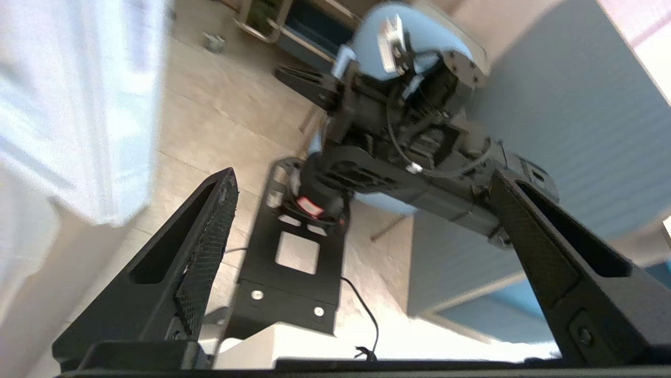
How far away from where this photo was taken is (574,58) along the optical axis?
1.308 meters

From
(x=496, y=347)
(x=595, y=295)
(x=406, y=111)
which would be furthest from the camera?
(x=496, y=347)

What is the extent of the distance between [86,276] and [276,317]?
73.6 centimetres

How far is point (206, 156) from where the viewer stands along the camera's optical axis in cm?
151.5

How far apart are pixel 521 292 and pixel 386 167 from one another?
3.633ft

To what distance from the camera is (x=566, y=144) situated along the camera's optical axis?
116.2 cm

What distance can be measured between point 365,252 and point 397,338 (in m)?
0.421

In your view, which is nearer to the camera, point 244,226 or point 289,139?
point 244,226

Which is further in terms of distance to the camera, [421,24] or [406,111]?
[421,24]

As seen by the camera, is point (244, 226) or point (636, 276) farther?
point (244, 226)

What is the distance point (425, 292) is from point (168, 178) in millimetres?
1224

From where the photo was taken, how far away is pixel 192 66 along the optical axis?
1.736 m

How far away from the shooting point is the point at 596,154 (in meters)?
1.046

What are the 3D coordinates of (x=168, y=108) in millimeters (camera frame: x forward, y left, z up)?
(1521, 739, 360)

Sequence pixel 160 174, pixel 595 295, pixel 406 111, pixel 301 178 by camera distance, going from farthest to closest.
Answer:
1. pixel 160 174
2. pixel 301 178
3. pixel 406 111
4. pixel 595 295

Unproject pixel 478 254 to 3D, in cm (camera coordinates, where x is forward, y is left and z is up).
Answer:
(137.1, -57.6, -26.0)

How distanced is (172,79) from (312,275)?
58.17 inches

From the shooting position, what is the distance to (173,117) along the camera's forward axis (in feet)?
4.966

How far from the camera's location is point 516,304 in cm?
133.8

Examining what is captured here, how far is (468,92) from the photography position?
0.351m

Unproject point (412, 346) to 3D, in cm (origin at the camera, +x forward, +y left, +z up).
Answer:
(157.4, -35.8, -72.1)

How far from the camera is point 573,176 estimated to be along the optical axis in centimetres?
109.0

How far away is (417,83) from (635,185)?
35.01 inches
